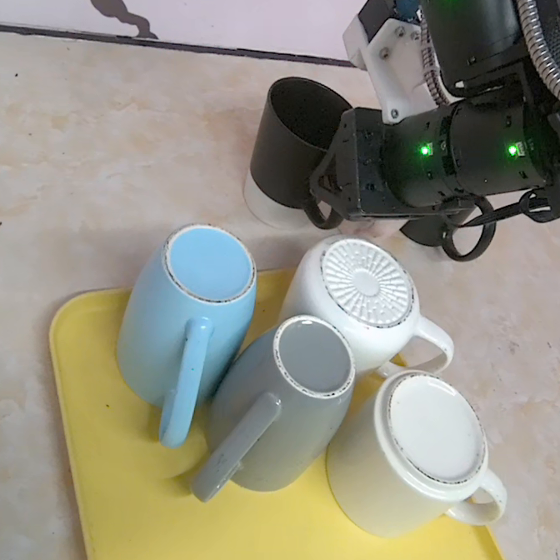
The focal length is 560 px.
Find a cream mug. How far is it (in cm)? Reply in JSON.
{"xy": [350, 282], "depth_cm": 39.1}
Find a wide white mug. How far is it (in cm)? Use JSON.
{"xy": [406, 457], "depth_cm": 33.6}
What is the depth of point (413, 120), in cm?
36.1
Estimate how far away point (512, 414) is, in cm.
50.1
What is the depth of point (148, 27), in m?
0.646
